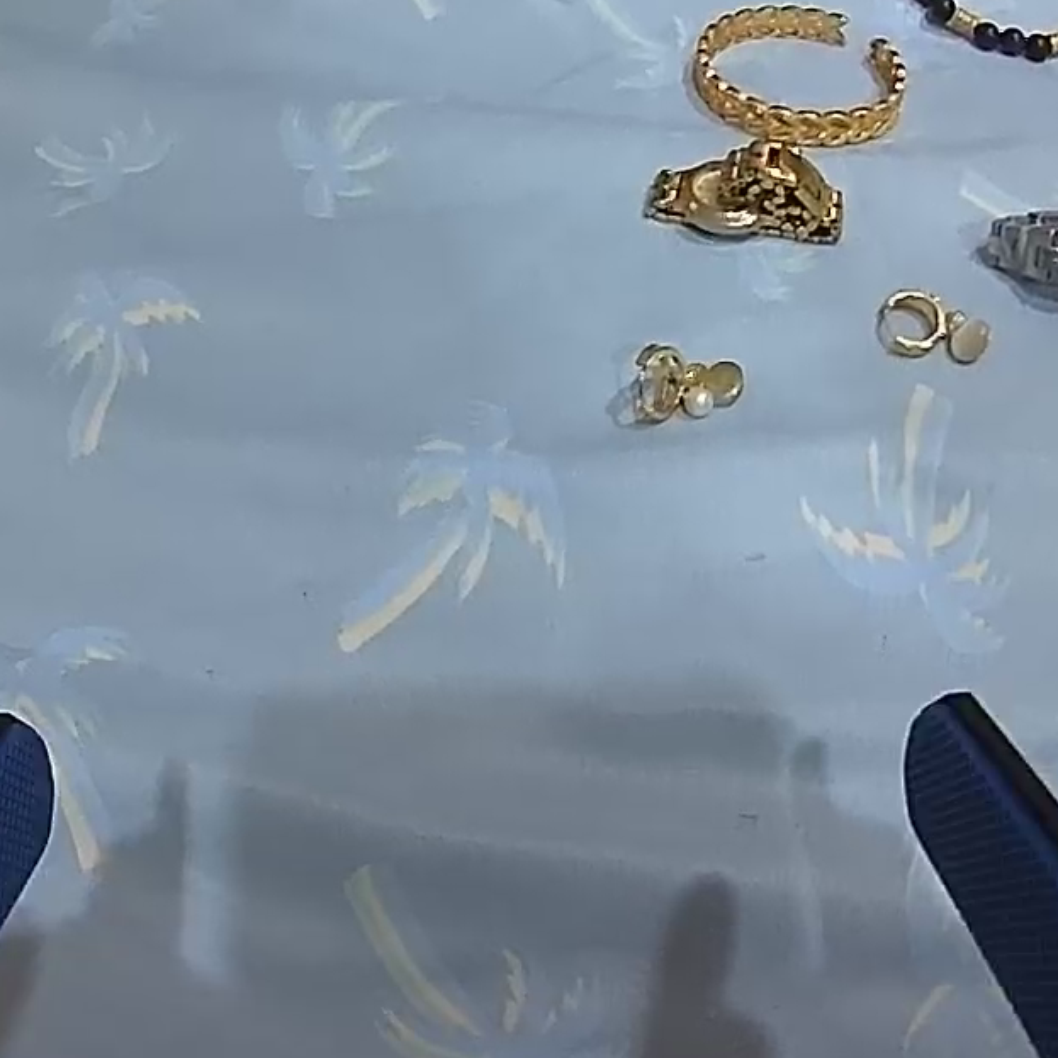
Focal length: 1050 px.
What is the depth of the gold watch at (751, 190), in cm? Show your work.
Actual size ≈ 4.5 cm
Edges: (650, 186), (842, 194)
Size in pixels = √((842 - 650)² + (194 - 186)²) = 192 px
Distance = focal length · actual size / size in pixels = 1050 · 4.5 / 192 = 24.6 cm
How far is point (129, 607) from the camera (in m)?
0.20
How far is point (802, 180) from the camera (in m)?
0.22
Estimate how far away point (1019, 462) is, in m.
0.19
